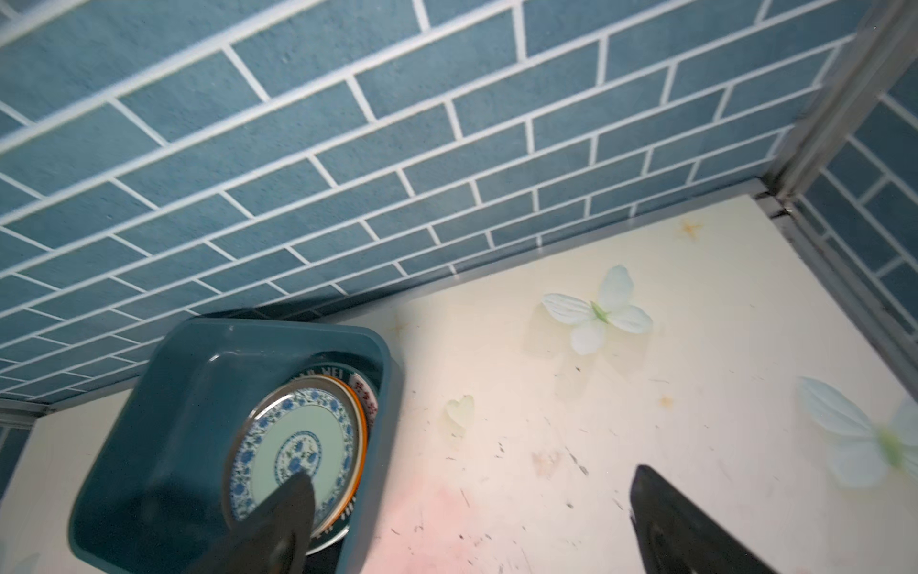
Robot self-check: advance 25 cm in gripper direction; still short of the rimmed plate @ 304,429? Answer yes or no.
no
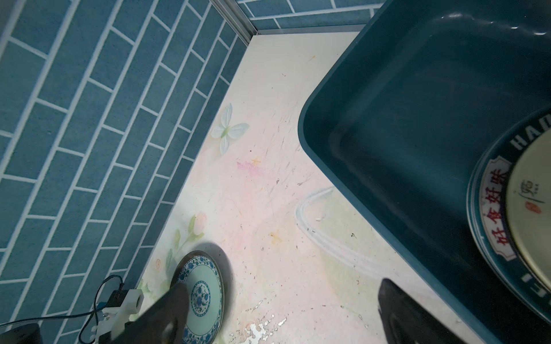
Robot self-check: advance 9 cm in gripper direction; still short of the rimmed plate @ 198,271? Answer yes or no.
yes
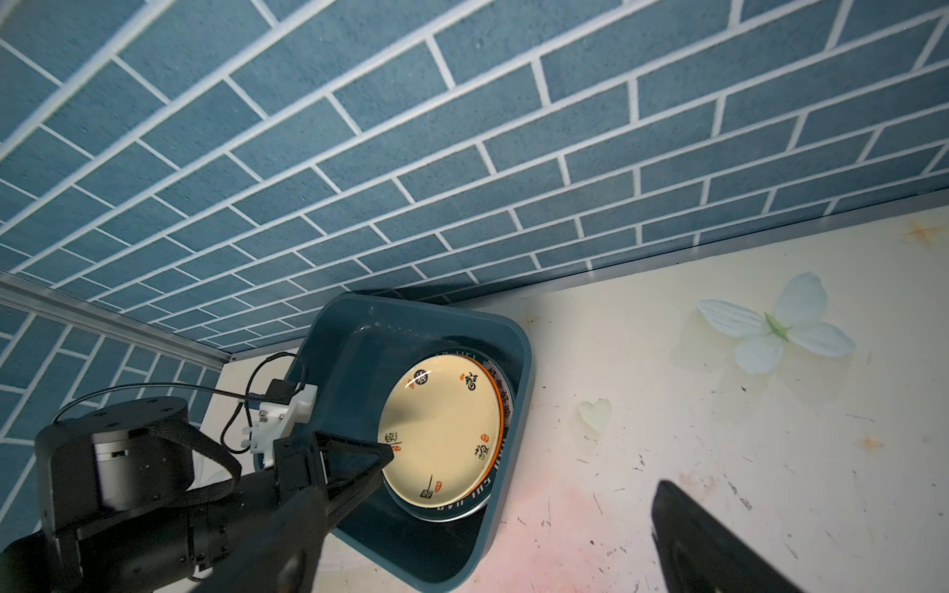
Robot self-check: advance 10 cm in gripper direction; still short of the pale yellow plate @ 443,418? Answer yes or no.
yes
